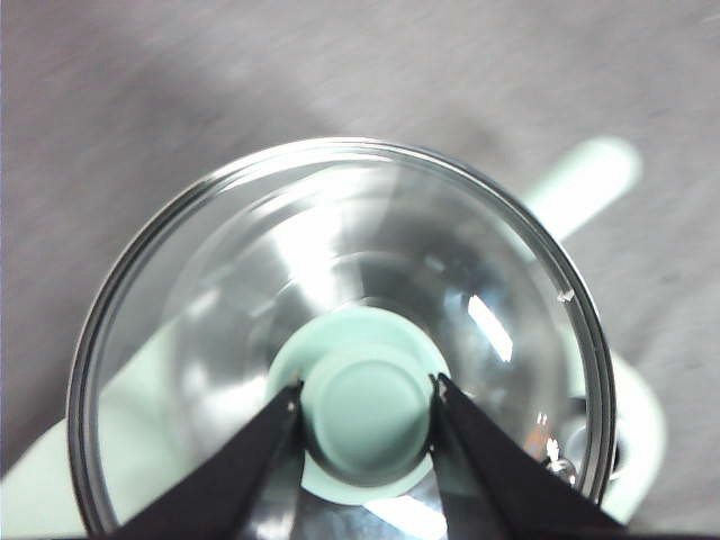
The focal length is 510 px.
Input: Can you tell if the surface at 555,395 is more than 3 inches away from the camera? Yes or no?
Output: yes
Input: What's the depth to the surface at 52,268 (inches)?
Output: 13.0
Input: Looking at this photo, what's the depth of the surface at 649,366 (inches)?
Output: 13.9
